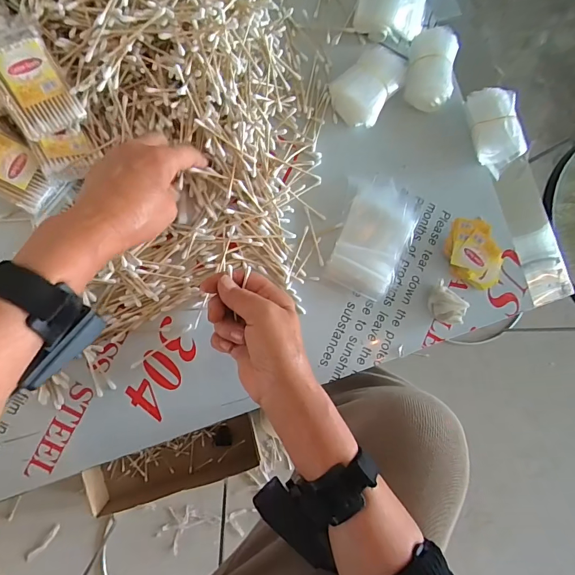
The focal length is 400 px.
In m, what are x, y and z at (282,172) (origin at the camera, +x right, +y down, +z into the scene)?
(-0.006, -0.127, 0.440)

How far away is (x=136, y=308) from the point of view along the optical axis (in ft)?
1.32

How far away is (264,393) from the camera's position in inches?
12.90

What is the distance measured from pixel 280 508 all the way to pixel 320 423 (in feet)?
0.26

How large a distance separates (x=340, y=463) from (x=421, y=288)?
22.5 centimetres

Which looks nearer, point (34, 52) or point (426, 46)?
point (34, 52)

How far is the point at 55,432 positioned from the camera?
1.270 ft

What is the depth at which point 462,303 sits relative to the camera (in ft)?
1.40

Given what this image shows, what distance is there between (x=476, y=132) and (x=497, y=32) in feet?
2.60

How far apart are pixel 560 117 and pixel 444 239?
3.000 feet

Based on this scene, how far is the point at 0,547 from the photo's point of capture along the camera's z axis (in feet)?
2.49

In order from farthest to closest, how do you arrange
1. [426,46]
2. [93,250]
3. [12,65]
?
[426,46] → [12,65] → [93,250]

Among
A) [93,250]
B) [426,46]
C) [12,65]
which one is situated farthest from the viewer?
[426,46]

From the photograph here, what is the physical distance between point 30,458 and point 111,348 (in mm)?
127

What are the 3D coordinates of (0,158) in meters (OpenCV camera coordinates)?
(-0.264, -0.118, 0.364)

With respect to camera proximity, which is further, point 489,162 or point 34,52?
point 489,162

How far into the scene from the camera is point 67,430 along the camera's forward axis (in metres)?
0.39

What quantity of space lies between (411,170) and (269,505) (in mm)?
380

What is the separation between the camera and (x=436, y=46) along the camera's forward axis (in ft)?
1.44

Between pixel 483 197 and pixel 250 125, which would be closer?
pixel 250 125

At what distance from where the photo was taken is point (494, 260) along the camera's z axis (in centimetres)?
45.3

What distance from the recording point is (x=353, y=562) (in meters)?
0.30

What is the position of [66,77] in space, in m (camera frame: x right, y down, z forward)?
(-0.210, -0.200, 0.377)
